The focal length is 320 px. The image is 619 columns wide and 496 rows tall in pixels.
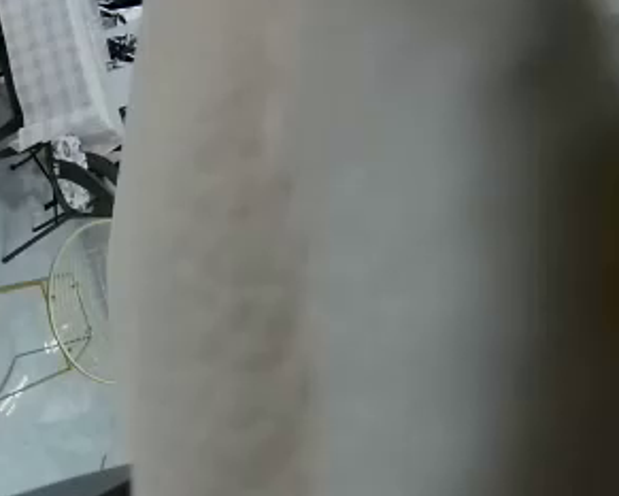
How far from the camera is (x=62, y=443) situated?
941 millimetres

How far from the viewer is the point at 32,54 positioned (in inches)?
27.66

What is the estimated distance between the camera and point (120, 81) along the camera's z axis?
5.809 feet

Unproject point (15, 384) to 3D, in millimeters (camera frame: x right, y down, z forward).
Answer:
(-1035, 488, 762)

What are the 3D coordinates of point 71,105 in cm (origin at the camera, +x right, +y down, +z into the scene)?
(-69.5, -48.4, 78.7)

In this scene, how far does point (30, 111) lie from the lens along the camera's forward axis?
2.406 ft

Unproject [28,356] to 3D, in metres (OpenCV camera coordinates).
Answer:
(-1.096, 0.423, 0.897)

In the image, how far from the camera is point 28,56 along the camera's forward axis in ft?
2.288

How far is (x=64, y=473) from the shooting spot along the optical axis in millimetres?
870

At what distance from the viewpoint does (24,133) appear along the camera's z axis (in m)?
0.707

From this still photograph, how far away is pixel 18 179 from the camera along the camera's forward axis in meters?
1.149

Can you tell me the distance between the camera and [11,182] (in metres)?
1.082
